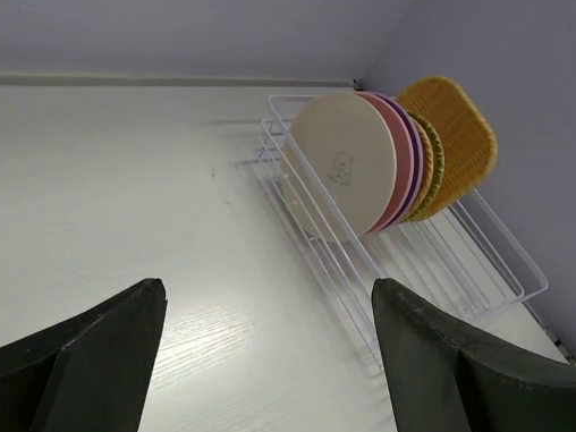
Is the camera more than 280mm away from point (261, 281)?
yes
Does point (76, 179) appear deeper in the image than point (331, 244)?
no
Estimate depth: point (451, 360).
around 80mm
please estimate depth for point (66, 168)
around 536mm
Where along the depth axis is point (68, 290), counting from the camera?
around 443mm
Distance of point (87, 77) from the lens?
around 665mm
